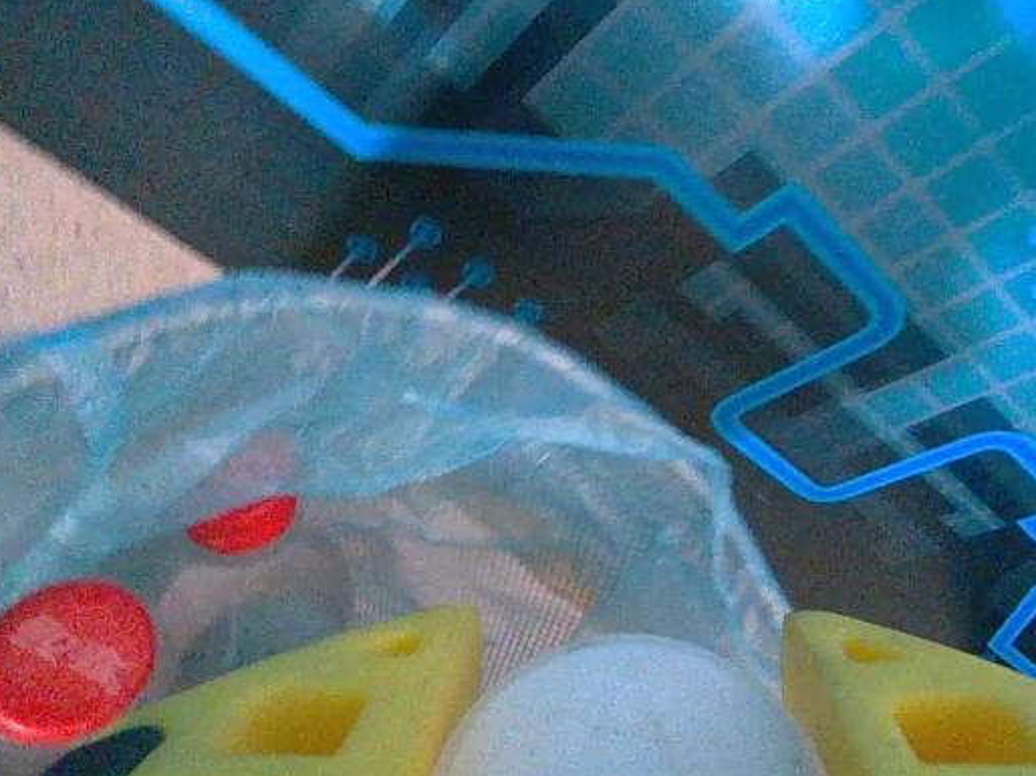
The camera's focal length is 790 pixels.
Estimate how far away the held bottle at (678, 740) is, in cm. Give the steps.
Physical size ≈ 3.3 cm
Edges: (452, 740), (809, 740)
Apparent size = 809 - 452 = 357 px
Depth = focal length · physical size / apparent size = 790 · 3.3 / 357 = 7.3 cm
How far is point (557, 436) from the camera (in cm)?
21.6
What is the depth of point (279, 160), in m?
0.41
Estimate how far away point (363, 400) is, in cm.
19.2
